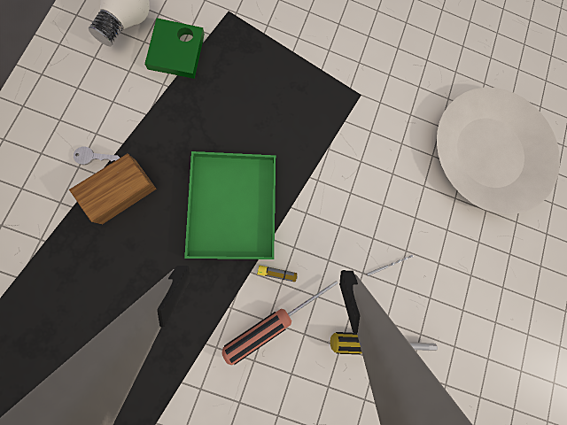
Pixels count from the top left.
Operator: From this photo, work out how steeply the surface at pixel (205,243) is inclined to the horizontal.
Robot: About 0°
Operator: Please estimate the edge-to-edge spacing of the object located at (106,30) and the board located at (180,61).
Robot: About 0.4 inches
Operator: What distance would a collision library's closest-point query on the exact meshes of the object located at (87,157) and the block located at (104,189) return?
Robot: About 0.4 inches
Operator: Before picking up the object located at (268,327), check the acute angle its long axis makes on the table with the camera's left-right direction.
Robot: About 32°
